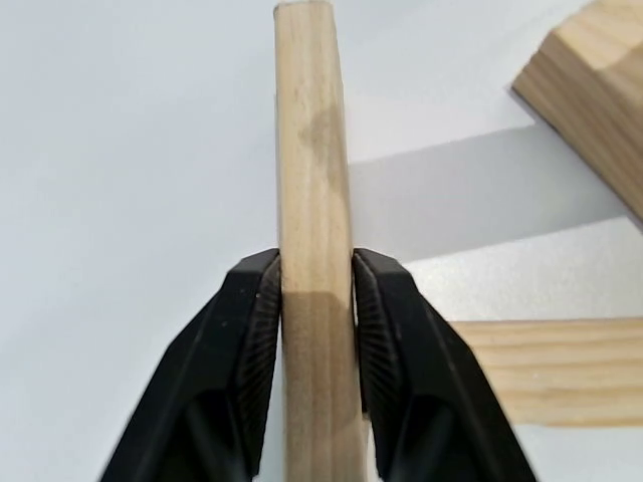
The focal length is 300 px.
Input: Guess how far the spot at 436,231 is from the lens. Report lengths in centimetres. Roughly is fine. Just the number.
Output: 12
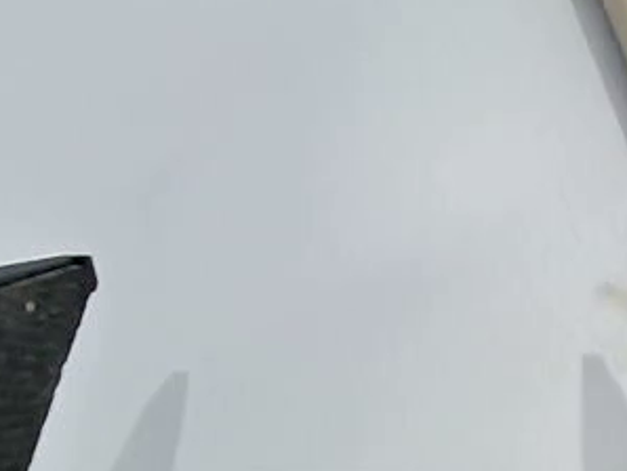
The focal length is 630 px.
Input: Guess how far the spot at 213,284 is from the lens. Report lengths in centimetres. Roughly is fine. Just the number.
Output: 17
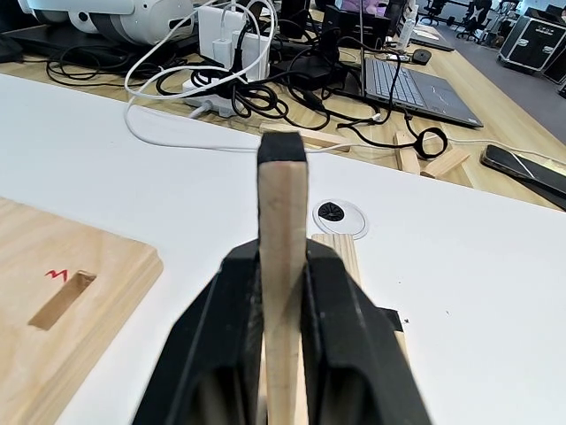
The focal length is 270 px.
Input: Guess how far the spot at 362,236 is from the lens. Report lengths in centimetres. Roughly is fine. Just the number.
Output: 26
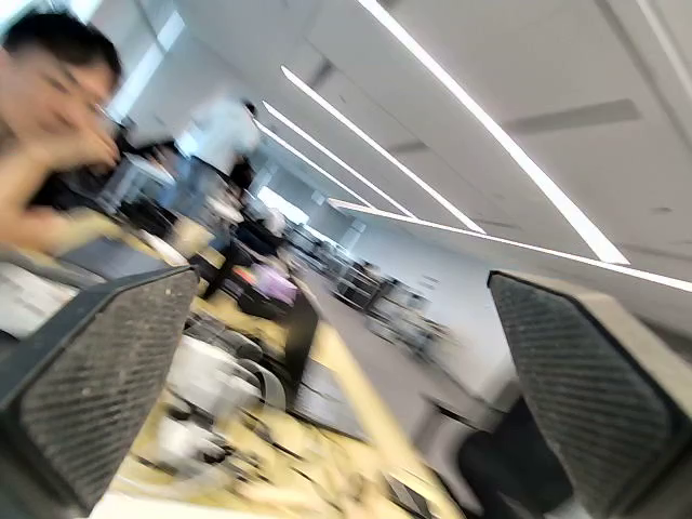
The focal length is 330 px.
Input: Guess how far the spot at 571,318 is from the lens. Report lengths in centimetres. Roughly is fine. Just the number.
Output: 6
